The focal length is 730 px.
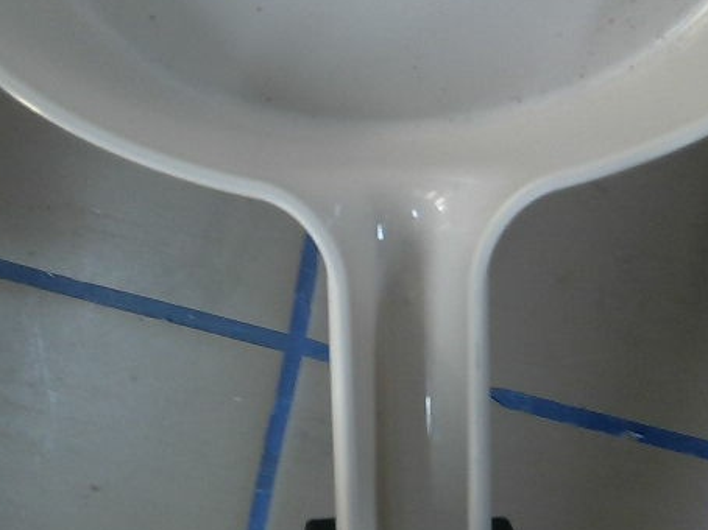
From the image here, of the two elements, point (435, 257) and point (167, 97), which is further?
point (167, 97)

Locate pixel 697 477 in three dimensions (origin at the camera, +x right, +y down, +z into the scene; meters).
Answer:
(0.172, 0.106, 0.357)

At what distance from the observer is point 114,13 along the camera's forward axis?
0.194m

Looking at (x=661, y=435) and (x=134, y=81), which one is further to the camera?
(x=661, y=435)

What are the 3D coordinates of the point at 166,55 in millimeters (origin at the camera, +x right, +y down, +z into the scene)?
(-51, -57, 199)

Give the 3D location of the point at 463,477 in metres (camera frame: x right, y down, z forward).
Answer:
(0.021, 0.040, 0.135)

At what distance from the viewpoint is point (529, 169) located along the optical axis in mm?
141

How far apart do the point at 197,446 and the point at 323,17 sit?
0.248 meters

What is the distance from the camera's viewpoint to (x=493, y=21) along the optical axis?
0.681ft

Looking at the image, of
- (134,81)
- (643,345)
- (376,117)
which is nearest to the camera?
(134,81)

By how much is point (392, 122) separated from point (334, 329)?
84 millimetres

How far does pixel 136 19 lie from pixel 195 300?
0.191 m

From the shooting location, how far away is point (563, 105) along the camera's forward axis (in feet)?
0.598

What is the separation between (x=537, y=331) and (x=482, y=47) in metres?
0.181

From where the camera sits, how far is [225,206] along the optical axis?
1.182 feet

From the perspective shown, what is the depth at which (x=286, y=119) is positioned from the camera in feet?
0.640

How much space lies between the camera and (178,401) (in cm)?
37.6

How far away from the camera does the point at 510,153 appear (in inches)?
6.08

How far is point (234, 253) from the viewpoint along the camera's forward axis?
0.363 m

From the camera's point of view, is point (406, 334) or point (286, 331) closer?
point (406, 334)

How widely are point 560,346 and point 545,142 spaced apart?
21.6cm

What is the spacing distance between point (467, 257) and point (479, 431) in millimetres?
32

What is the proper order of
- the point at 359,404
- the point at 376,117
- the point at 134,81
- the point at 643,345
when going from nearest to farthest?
the point at 359,404, the point at 134,81, the point at 376,117, the point at 643,345
